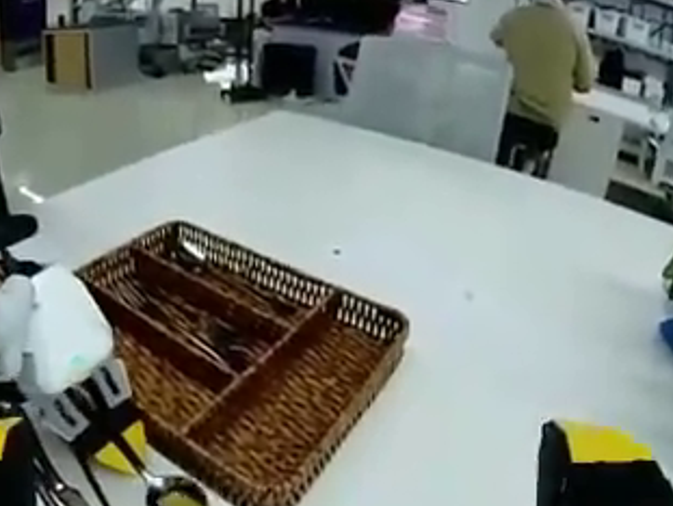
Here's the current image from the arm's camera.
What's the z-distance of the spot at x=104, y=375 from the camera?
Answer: About 30.5 centimeters.
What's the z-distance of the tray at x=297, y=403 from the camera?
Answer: About 42.4 centimeters.
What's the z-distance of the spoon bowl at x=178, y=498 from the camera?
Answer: About 29.9 centimeters.
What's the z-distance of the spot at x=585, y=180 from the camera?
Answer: About 252.8 centimeters.
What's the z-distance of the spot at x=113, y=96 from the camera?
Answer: About 430.2 centimeters.
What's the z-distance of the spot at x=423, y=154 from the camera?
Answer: About 109.3 centimeters.
